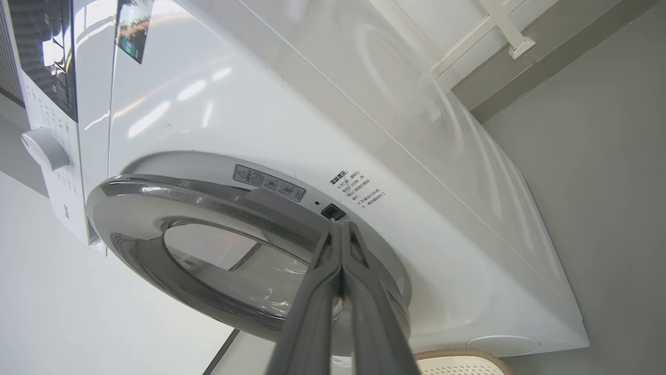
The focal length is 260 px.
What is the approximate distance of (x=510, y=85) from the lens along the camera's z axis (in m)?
0.861

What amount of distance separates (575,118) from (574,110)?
28 millimetres

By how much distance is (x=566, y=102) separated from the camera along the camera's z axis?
710mm

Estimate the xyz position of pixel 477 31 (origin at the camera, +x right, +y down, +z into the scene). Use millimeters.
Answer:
(508, -551, 929)

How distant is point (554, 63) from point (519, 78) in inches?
3.80

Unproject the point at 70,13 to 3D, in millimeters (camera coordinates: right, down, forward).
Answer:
(-196, -130, 187)

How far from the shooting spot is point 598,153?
558 millimetres

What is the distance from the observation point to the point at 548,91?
0.788m

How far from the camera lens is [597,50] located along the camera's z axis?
2.356 feet

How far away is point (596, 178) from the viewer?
52.8 centimetres

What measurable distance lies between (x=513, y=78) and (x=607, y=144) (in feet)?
1.304

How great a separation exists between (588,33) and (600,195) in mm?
538

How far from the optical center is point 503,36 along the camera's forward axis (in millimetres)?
983

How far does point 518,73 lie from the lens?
0.842 m

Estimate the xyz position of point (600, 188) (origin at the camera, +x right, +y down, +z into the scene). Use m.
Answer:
(0.552, 0.000, 0.510)

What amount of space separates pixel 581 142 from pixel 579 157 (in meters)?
0.050

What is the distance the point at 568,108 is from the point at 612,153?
0.219 meters

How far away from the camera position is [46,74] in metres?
0.234
